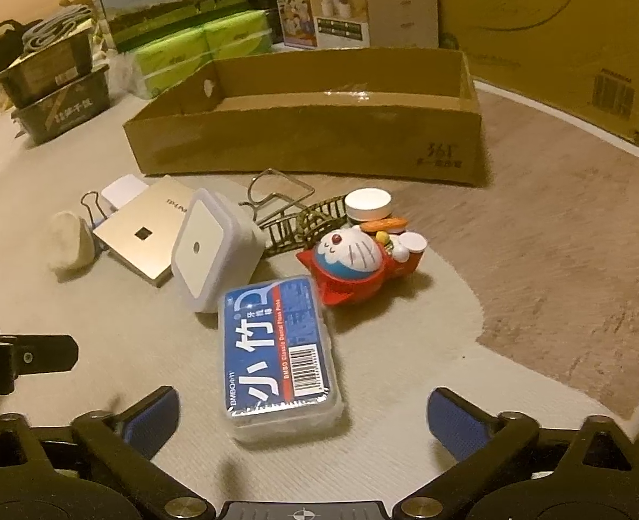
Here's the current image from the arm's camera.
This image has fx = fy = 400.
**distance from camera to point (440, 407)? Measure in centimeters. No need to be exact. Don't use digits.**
twelve centimetres

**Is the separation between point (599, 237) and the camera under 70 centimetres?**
yes

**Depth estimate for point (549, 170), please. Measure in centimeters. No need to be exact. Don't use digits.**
thirty-three centimetres

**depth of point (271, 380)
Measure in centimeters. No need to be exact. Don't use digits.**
eighteen centimetres

